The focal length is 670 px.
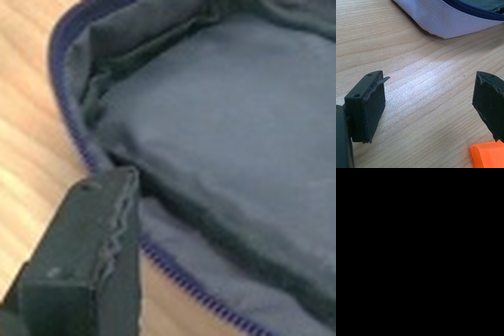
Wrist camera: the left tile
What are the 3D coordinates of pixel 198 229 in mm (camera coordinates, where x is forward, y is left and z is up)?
(185, -9, -17)

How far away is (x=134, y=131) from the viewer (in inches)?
8.41

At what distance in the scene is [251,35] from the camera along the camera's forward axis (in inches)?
9.71

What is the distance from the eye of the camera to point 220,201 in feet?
0.628

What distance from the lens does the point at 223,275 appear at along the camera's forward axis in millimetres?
168

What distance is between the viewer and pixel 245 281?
6.53 inches

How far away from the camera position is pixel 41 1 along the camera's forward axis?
303 mm

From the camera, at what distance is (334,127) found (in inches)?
8.28

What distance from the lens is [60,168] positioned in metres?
0.230

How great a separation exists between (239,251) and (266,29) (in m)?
0.104

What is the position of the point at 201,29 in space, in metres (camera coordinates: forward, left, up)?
(0.253, -0.013, 0.052)

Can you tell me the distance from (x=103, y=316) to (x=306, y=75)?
16.9 cm

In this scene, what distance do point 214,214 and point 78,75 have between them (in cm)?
6.6

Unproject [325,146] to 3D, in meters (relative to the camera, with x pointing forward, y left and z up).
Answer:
(0.206, -0.049, 0.007)

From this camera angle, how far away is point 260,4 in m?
0.252
